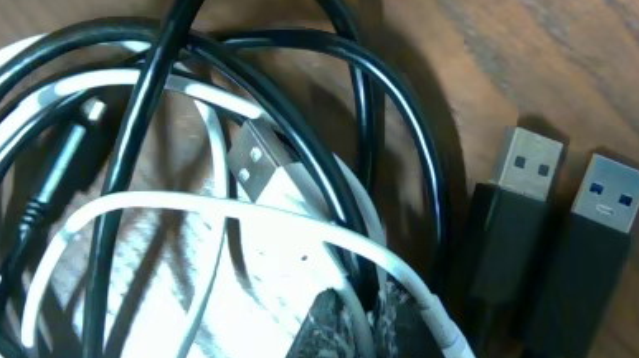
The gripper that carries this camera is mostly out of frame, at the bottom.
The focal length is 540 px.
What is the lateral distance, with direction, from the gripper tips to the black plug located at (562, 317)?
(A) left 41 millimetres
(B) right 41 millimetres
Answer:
B
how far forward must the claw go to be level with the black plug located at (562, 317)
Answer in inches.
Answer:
0.4 inches
